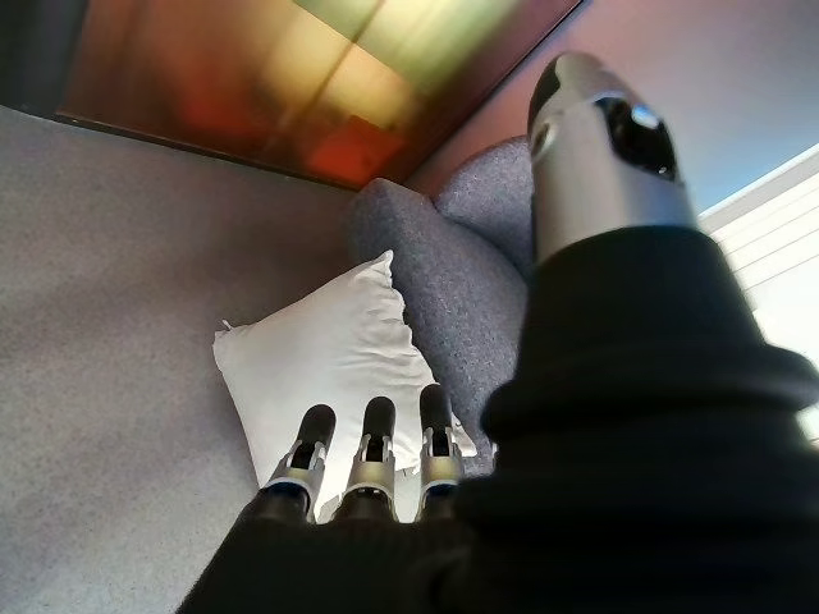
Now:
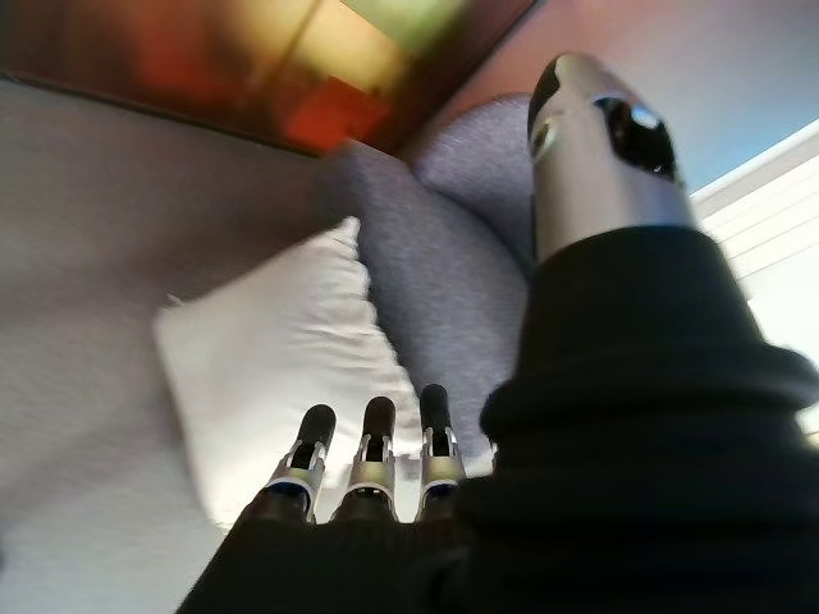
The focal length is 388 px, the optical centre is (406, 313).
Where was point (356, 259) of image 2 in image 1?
[392, 286]
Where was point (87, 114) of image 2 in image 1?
[140, 154]
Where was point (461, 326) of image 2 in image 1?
[487, 346]
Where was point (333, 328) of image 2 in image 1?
[380, 349]
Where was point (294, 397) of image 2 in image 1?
[349, 411]
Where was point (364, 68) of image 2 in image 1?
[381, 107]
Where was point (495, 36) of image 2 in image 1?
[501, 76]
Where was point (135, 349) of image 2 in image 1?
[194, 370]
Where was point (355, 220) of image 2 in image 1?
[391, 252]
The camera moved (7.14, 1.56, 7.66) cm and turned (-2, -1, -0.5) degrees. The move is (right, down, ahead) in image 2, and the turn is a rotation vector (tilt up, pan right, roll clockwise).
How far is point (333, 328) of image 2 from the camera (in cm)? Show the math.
In image 1: (380, 349)
Lens distortion: small
With the camera's turn undone = (380, 349) rotated by (2, 1, 0.5) degrees = (387, 335)
Parallax in x = 387 - 333 = 54 px
Pixels from centre = 387 - 406 = -19 px
Depth = (focal length * move right - pixels from centre * move ahead) / parallax = (388 * 7.14 - (-19) * 7.66) / 54 = (2770.32 - (-145.54)) / 54 = 2915.86 / 54 = 54.0 cm
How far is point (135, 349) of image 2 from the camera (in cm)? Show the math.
In image 1: (194, 370)
Lens distortion: small
With the camera's turn undone = (194, 370) rotated by (2, 1, 0.5) degrees = (203, 354)
Parallax in x = 203 - 135 = 68 px
Pixels from centre = 203 - 406 = -203 px
Depth = (focal length * move right - pixels from centre * move ahead) / parallax = (388 * 7.14 - (-203) * 7.66) / 68 = (2770.32 - (-1554.98)) / 68 = 4325.3 / 68 = 63.6 cm
